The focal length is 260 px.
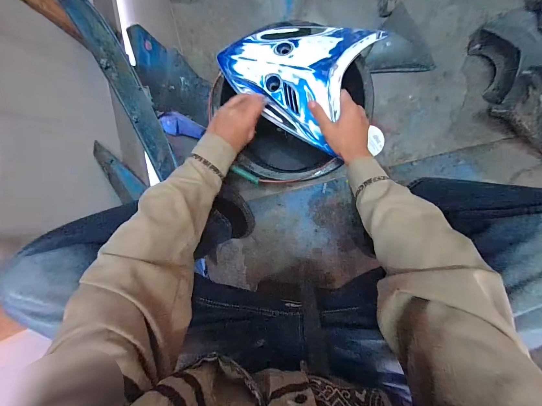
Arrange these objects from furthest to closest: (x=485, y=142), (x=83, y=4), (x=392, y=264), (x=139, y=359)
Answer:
(x=485, y=142) > (x=83, y=4) > (x=392, y=264) > (x=139, y=359)

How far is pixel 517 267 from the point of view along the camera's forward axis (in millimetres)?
304

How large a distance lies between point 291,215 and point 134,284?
558mm

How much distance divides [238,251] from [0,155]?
59.1 cm

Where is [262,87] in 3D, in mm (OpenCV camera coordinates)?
(-18, -232, 511)

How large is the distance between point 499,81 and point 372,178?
61.1cm

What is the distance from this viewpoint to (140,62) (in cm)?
80.8

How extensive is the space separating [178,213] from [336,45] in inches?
16.91

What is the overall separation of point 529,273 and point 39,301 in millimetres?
592

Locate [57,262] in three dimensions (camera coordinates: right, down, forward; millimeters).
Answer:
(-290, 82, 347)

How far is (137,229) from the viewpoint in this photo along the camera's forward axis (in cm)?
35.5

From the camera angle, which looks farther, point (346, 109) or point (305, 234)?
point (305, 234)

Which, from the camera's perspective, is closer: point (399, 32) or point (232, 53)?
point (232, 53)

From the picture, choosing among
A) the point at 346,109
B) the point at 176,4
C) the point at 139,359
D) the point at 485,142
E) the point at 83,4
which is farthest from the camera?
the point at 176,4

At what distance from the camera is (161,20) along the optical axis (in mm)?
832

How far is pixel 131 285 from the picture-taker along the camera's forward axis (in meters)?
0.31

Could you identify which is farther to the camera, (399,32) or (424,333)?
(399,32)

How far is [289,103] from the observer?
0.50 m

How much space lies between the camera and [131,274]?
1.057 ft

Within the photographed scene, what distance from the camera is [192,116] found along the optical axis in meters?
0.83

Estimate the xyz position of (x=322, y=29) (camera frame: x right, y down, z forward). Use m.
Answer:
(0.106, -0.357, 0.524)

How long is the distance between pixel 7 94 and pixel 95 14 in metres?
0.26

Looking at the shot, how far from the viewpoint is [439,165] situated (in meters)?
0.78
